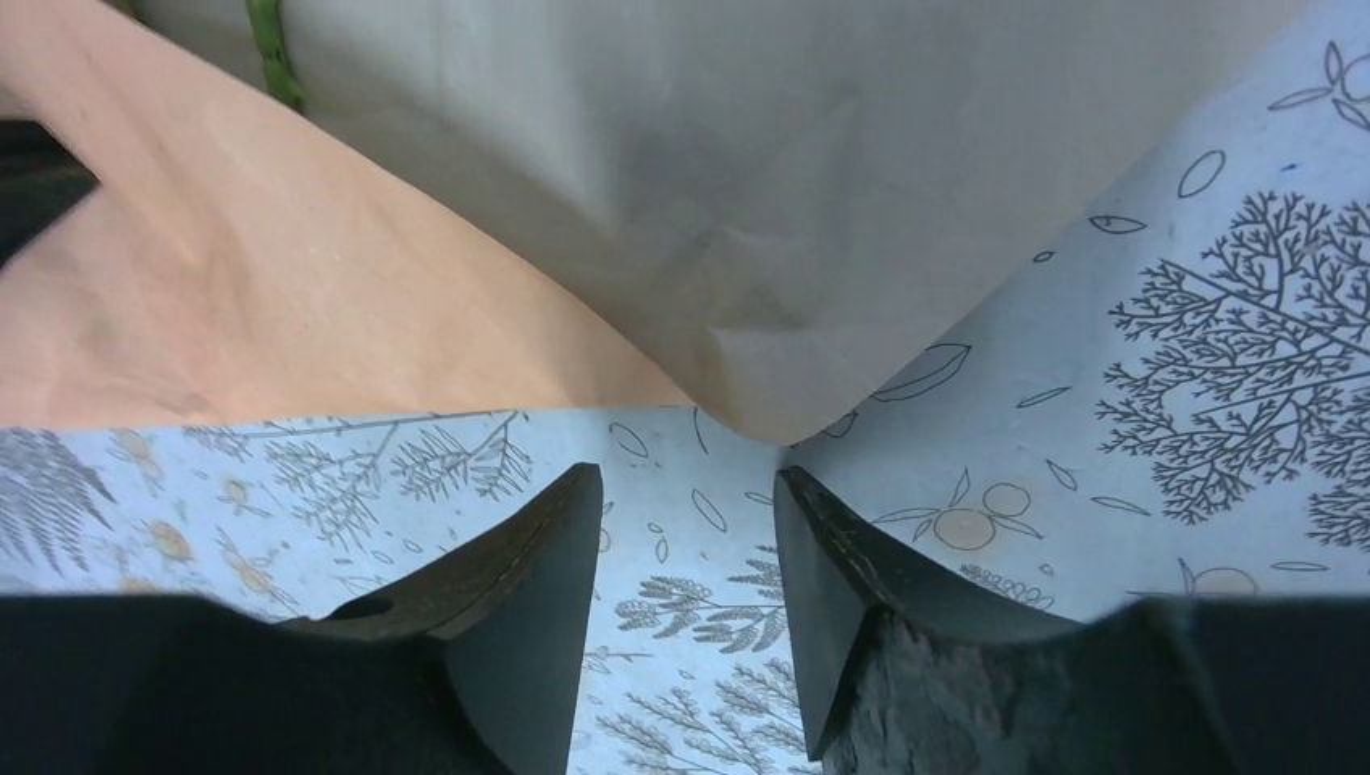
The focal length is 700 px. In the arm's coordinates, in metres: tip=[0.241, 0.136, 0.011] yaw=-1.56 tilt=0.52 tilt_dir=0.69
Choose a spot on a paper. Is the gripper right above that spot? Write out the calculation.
Paper: pixel (777, 170)
Spot straight below the gripper: (702, 458)
Error right in the picture ≈ 0.014 m
Error up in the picture ≈ 0.064 m
Picture right, in the arm's axes = (cos(yaw), sin(yaw)) = (cos(-1.56), sin(-1.56)) = (0.011, -1.000)
Picture up, in the arm's axes = (-sin(yaw), cos(yaw)) = (1.000, 0.011)
Move = error right × picture right + error up × picture up = 0.014 × (0.011, -1.000) + 0.064 × (1.000, 0.011) = (0.064, -0.013) m
Goal = tip + move = (0.241, 0.136) + (0.064, -0.013) = (0.305, 0.123) m
Length of the move = √(0.064² + (-0.013)²) = 0.065 m
Lined up (within 0.02 m)? 0.065 ≥ 0.02, so no
